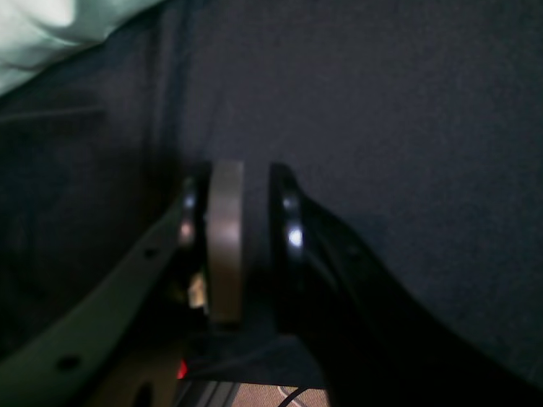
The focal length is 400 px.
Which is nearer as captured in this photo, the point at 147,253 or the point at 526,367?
the point at 147,253

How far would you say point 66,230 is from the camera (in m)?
0.22

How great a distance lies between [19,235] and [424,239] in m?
0.23

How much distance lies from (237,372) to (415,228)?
127 millimetres

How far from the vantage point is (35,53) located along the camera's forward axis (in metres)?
0.18

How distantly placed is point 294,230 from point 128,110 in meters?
0.15

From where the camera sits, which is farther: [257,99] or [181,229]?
[257,99]

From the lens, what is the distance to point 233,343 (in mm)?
220

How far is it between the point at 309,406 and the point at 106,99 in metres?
1.06

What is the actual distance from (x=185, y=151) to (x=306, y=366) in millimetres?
132

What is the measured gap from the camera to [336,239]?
0.09 meters

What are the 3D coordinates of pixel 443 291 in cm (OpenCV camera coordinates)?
(8.3, 4.3, 19.3)

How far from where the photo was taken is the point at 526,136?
0.17 metres

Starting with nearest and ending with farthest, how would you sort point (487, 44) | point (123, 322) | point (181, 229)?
1. point (123, 322)
2. point (181, 229)
3. point (487, 44)

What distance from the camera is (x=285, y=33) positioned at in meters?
0.18

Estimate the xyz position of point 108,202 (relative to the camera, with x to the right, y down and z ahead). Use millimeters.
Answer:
(-90, 0, 215)

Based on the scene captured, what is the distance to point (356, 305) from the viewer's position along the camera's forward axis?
0.07 meters

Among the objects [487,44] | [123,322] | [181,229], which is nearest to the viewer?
[123,322]

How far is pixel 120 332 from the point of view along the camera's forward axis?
0.06 meters

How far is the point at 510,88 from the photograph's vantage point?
0.17 metres

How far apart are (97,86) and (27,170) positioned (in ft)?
0.22

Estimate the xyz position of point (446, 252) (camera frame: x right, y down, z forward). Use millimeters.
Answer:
(82, 24, 189)

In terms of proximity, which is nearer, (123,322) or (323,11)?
(123,322)
